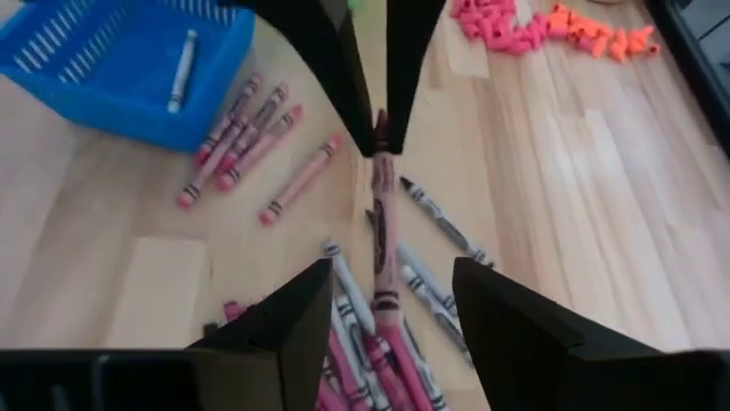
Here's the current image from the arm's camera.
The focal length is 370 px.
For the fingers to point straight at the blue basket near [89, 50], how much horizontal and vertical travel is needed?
Approximately 203 millimeters to the left and 68 millimeters up.
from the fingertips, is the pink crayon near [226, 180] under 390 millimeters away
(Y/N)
Y
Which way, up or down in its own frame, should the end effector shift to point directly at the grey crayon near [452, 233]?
To aim directly at the grey crayon near [452, 233], the end effector must shift, in its own frame, down.
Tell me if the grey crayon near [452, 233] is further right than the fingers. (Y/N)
Y
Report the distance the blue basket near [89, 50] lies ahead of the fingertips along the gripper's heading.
Roughly 183 millimeters ahead of the tips.
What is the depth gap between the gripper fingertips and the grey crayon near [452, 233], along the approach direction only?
Around 148 millimeters forward.
